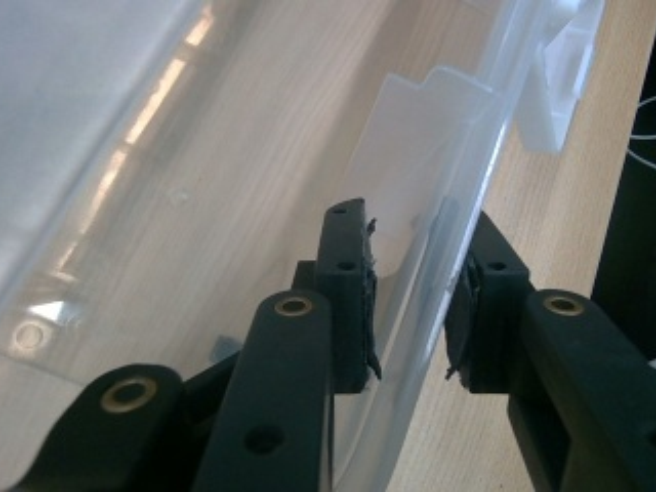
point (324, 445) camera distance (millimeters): 48
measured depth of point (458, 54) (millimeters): 198
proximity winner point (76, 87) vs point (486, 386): point (486, 386)
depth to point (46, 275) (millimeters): 161
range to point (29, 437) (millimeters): 151
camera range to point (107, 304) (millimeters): 161
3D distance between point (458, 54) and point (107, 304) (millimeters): 177
